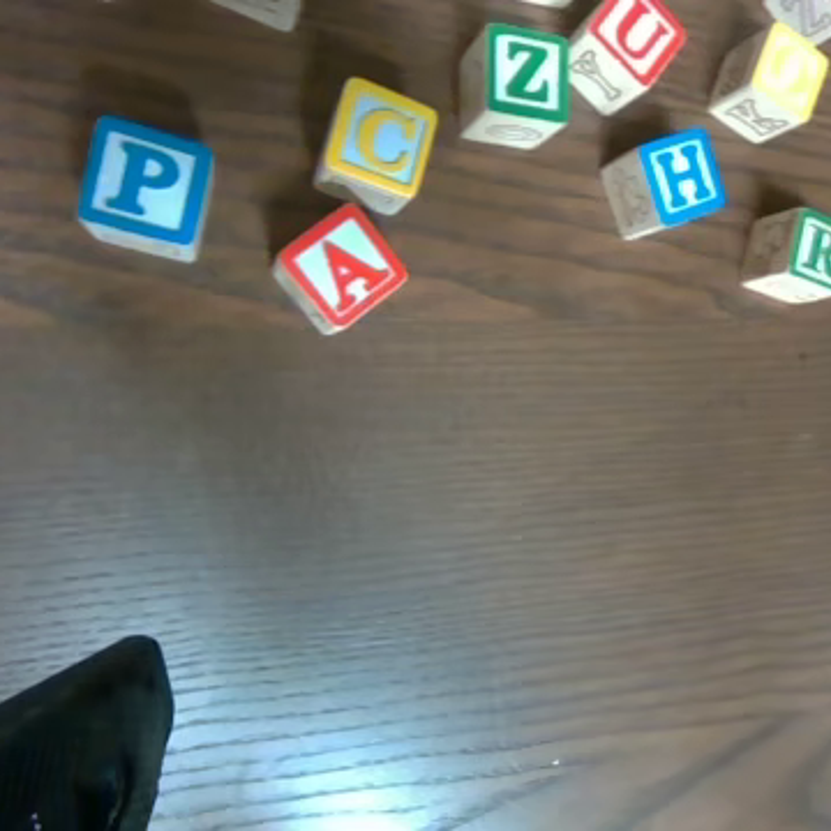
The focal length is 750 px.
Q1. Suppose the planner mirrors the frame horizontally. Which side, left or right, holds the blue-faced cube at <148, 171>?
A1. right

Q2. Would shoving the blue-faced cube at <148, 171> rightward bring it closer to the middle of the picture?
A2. yes

